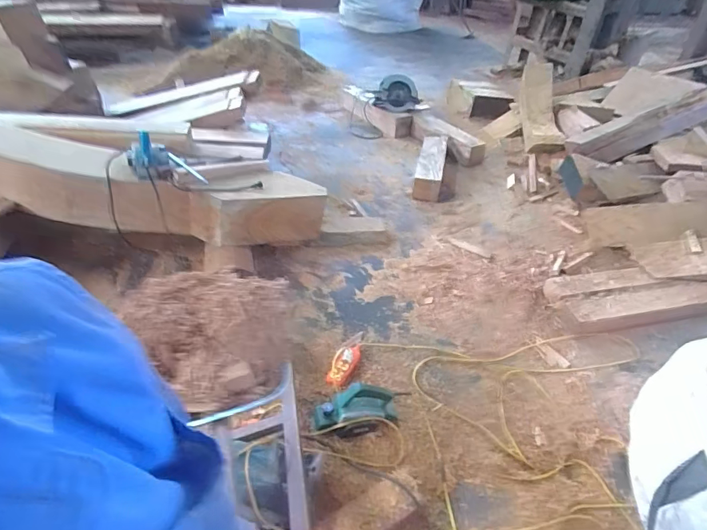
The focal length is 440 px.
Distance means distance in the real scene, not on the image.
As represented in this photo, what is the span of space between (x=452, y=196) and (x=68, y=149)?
74.88 inches

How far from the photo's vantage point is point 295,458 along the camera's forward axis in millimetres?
1170

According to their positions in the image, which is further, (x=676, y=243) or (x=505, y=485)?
(x=676, y=243)

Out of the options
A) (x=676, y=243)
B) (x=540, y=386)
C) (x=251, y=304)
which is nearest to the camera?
(x=251, y=304)

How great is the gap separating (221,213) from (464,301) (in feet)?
3.537

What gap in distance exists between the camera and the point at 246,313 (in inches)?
37.93

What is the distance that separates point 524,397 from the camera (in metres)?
1.479

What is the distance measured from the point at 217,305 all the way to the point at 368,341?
768 mm

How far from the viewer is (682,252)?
1953 mm

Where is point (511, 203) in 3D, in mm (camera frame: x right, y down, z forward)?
(935, -363, 2589)

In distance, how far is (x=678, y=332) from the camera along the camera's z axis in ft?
5.756

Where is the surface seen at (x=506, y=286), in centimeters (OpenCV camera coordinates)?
(65.9, 9.2, 188.6)

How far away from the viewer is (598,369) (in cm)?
159.0

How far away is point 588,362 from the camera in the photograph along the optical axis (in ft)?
5.302

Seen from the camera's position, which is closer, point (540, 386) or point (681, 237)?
point (540, 386)

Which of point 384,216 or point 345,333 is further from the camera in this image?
point 384,216

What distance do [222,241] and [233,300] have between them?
0.966 metres

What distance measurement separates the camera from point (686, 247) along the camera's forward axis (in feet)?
6.441

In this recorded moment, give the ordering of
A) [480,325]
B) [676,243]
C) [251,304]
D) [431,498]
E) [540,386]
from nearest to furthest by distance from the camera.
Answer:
1. [251,304]
2. [431,498]
3. [540,386]
4. [480,325]
5. [676,243]

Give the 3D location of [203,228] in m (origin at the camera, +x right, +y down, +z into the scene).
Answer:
(-0.626, -0.154, 1.827)

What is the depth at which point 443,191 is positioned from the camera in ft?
8.382

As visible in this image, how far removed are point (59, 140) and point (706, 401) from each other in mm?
2474

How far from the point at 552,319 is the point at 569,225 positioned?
2.622 feet
